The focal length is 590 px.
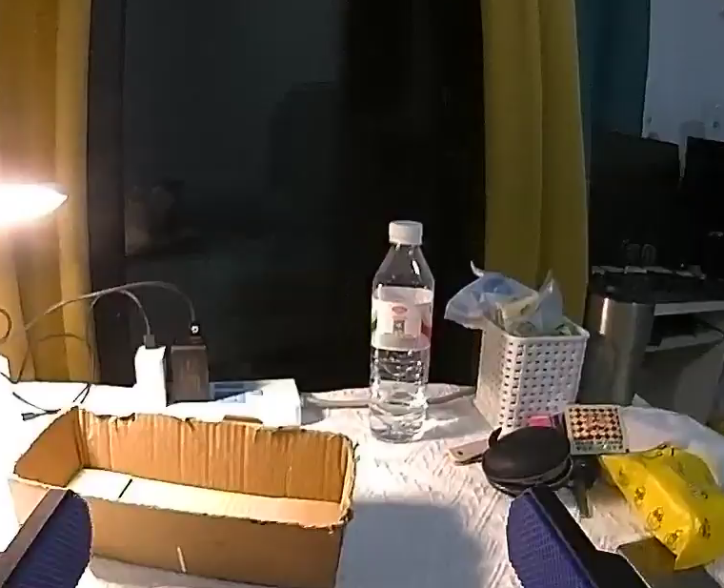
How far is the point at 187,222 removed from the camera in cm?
98.9

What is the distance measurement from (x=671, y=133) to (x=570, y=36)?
1101mm

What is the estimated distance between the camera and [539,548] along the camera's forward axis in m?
0.102

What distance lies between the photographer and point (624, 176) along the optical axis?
1.635 meters

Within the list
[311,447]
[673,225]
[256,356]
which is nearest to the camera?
[311,447]

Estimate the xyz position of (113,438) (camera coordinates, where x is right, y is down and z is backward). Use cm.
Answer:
(-22.1, 12.9, -48.3)

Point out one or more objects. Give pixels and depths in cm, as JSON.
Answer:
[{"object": "phone", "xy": [679, 578], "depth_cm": 37.7}]

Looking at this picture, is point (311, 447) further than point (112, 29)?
No

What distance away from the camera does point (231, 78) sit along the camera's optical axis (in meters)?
0.975

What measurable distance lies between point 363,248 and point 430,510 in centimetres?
71.7

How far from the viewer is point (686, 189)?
5.742 feet

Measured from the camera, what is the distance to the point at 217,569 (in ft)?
1.204

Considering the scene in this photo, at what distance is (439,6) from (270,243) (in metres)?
0.621

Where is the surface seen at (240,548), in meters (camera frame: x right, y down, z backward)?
(-0.078, 0.168, -0.358)

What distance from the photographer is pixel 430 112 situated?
1.172m

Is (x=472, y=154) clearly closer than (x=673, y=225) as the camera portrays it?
Yes

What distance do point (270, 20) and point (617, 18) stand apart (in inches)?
43.97

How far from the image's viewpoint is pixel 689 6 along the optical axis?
71.14 inches
